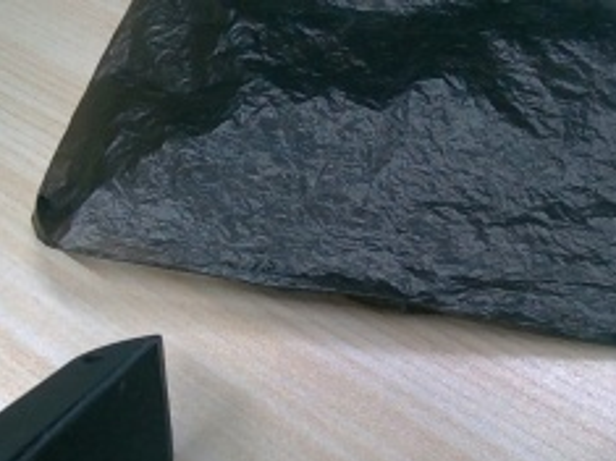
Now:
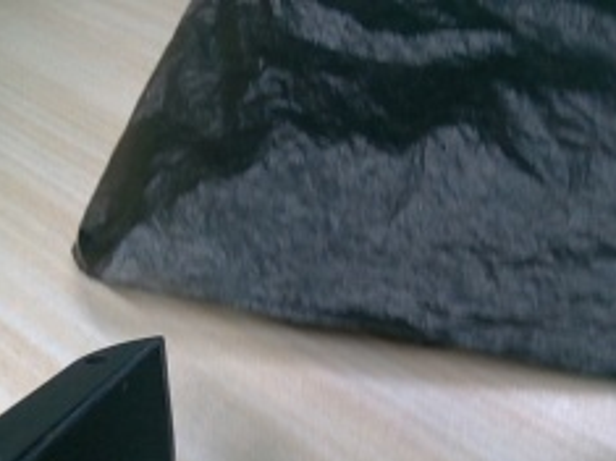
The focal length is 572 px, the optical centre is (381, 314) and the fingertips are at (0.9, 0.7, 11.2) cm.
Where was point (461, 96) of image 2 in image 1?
[448, 45]
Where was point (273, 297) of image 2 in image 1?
[245, 262]
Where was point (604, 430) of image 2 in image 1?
[603, 398]
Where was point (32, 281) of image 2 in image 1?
out of view
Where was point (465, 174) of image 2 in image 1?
[451, 127]
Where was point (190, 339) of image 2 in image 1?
[157, 309]
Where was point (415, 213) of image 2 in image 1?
[398, 170]
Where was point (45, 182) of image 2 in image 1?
[5, 147]
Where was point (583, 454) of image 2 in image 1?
[580, 424]
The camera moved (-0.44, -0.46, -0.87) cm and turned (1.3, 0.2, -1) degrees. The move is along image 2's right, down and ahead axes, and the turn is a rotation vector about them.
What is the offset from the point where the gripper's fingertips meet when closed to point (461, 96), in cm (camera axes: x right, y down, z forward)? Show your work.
In image 1: (448, 45)
Lens distortion: small
With the camera's turn undone = (448, 45) rotated by (-1.3, -0.2, 1) degrees = (450, 62)
Parallax in y = 62 - 96 = -34 px
Pixels from centre = 62 - 314 = -252 px
Depth = (focal length * move down - pixels from centre * move ahead) / parallax = (572 * (-0.46) - (-252) * (-0.87)) / (-34) = (-263.12 - 219.24) / (-34) = -482.36 / (-34) = 14.2 cm
Right of the camera = (x - centre x) * depth / focal length = (461 - 381) * 14.2 / 572 = 2.0 cm
Down from the camera = (y - centre y) * depth / focal length = (96 - 314) * 14.2 / 572 = -5.4 cm
Offset = (right, down, depth) - fingertips = (2.0, -5.4, 14.2) - (0.9, 0.7, 11.2) = (1.1, -6.1, 3.0) cm
Would closing now pinch that exact spot? no
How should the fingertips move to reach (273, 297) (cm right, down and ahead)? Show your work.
In image 1: (245, 262)
Lens distortion: small
With the camera's turn undone = (245, 262) rotated by (-1.3, -0.2, 1) degrees = (244, 273)
Parallax in x = 244 - 273 = -29 px
Pixels from centre = 244 - 381 = -137 px
Depth = (focal length * move right - pixels from centre * move ahead) / parallax = (572 * (-0.44) - (-137) * (-0.87)) / (-29) = (-251.68 - 119.19) / (-29) = -370.87 / (-29) = 12.8 cm
Right of the camera = (x - centre x) * depth / focal length = (273 - 381) * 12.8 / 572 = -2.4 cm
Down from the camera = (y - centre y) * depth / focal length = (297 - 314) * 12.8 / 572 = -0.4 cm
Offset = (right, down, depth) - fingertips = (-2.4, -0.4, 12.8) - (0.9, 0.7, 11.2) = (-3.3, -1.1, 1.6) cm
Would closing now pinch that exact spot? no
